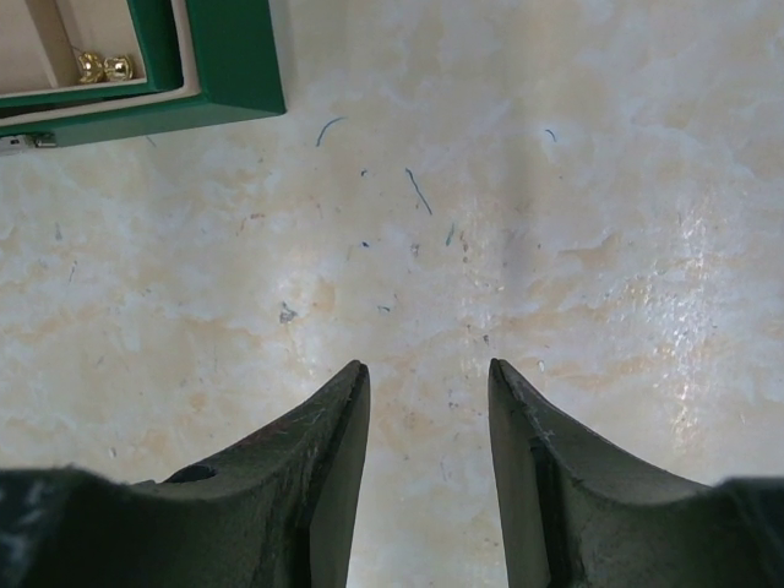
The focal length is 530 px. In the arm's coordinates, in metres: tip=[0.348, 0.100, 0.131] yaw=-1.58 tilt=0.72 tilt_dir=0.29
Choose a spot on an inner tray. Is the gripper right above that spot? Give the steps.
Inner tray: at (4, 45)
Where the gripper would land: (492, 297)
Offset right in the image ≈ -0.205 m
Offset up in the image ≈ 0.111 m
Image right, in the arm's axes = (cos(yaw), sin(yaw)) = (cos(-1.58), sin(-1.58)) = (-0.009, -1.000)
Image up, in the arm's axes = (-sin(yaw), cos(yaw)) = (1.000, -0.009)
Move = offset right · image right + offset up · image up = -0.205 · (-0.009, -1.000) + 0.111 · (1.000, -0.009) = (0.113, 0.204) m
Goal = tip + move = (0.348, 0.100) + (0.113, 0.204) = (0.461, 0.304) m
Length of the move = √(0.113² + 0.204²) = 0.233 m
Lined up (within 0.02 m)? 0.233 ≥ 0.02, so no
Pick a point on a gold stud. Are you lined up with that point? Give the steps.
Gold stud: at (119, 70)
Where the gripper would land: (492, 297)
Offset right in the image ≈ -0.152 m
Offset up in the image ≈ 0.101 m
Image right, in the arm's axes = (cos(yaw), sin(yaw)) = (cos(-1.58), sin(-1.58)) = (-0.009, -1.000)
Image up, in the arm's axes = (-sin(yaw), cos(yaw)) = (1.000, -0.009)
Move = offset right · image right + offset up · image up = -0.152 · (-0.009, -1.000) + 0.101 · (1.000, -0.009) = (0.102, 0.151) m
Goal = tip + move = (0.348, 0.100) + (0.102, 0.151) = (0.450, 0.251) m
Length of the move = √(0.102² + 0.151²) = 0.182 m
Lined up (within 0.02 m)? 0.182 ≥ 0.02, so no
